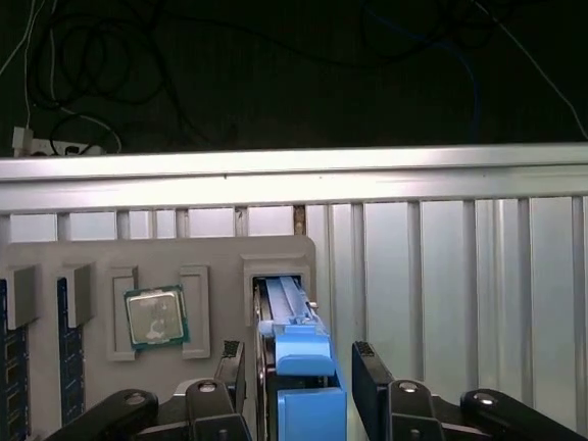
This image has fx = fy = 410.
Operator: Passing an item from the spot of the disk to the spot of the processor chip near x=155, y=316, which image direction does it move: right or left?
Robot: left
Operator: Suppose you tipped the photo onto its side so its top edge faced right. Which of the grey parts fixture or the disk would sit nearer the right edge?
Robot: the grey parts fixture
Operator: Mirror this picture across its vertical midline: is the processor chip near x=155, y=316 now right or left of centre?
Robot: right
